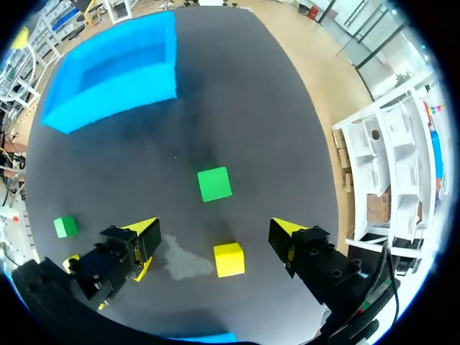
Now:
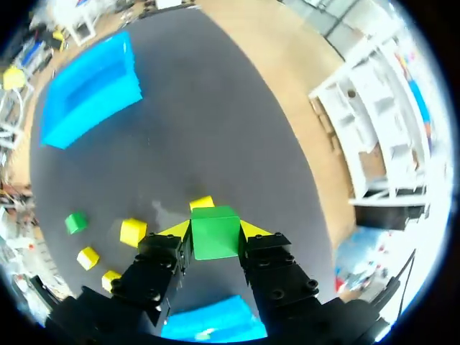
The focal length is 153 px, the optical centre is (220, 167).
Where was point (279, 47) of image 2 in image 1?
[313, 71]
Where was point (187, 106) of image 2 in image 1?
[231, 123]
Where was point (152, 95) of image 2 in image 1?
[187, 97]
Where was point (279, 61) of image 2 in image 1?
[310, 85]
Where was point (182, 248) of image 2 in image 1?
on the gripper
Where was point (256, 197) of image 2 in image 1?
hidden
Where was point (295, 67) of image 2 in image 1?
[324, 95]
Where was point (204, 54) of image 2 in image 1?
[256, 64]
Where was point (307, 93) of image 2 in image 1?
[332, 124]
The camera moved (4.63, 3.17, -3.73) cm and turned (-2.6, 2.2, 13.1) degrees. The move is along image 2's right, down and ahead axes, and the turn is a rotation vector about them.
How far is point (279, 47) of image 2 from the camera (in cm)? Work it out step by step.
Match in image 1: (313, 71)
Lens distortion: too large to triangulate
Estimated depth ≈ 121.2 cm
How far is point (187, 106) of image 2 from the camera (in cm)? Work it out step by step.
Match in image 1: (231, 123)
Lens distortion: too large to triangulate
Estimated depth ≈ 23.4 cm
